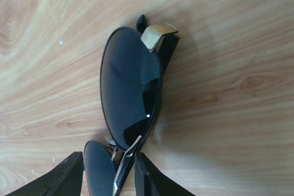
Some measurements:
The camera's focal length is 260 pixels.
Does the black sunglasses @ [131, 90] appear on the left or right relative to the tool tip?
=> Right.
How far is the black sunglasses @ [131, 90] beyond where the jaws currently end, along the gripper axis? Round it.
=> 1cm.
